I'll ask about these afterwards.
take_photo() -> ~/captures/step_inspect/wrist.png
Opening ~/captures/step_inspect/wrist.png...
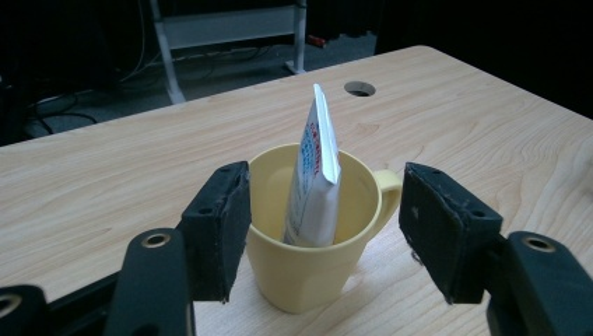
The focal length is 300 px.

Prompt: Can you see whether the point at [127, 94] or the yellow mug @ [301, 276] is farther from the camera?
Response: the point at [127, 94]

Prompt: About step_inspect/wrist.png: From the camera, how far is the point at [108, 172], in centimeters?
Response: 31.8 cm

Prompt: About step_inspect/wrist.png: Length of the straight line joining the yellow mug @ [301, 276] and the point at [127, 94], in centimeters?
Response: 175.3 cm

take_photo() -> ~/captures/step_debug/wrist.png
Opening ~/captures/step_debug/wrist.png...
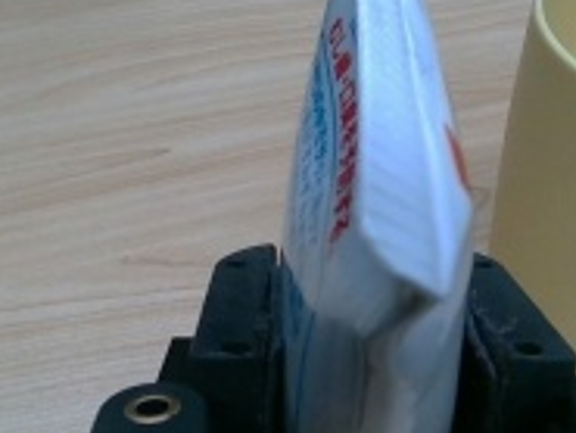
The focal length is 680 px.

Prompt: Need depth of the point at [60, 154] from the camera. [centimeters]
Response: 28.4 cm

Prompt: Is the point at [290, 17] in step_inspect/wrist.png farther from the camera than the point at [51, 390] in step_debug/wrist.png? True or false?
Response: true

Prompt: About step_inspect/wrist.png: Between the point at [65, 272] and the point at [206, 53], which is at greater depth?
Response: the point at [206, 53]

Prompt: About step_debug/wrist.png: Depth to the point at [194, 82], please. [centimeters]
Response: 31.9 cm

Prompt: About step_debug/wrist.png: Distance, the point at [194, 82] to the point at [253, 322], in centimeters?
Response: 24.9 cm

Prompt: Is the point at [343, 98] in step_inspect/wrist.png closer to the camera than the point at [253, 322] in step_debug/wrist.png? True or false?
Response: false

